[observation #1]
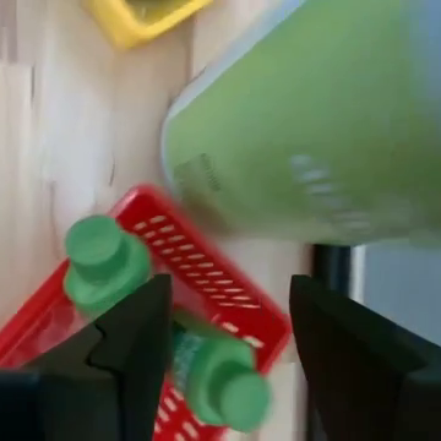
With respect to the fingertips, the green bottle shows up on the left side of the frame.
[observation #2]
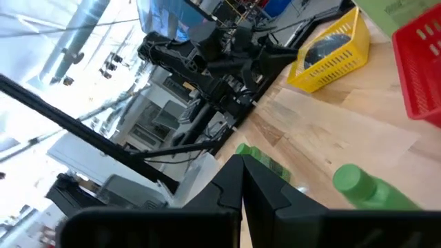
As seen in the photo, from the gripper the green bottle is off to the right.
